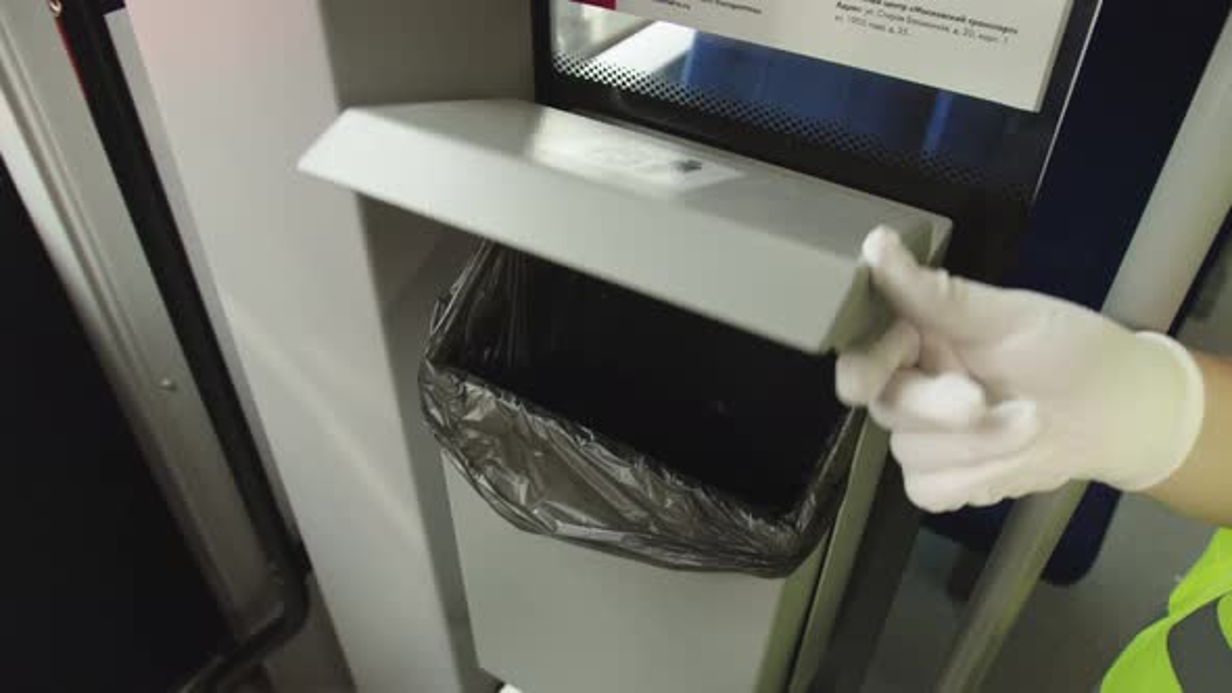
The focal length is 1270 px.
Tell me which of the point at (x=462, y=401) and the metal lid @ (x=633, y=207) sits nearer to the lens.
metal lid @ (x=633, y=207)

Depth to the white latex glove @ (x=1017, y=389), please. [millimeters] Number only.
556

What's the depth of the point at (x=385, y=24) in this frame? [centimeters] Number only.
69.6

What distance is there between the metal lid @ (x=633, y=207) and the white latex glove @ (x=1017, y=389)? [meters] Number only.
0.194

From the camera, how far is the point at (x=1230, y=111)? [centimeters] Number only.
54.5

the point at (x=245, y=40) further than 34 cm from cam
Yes

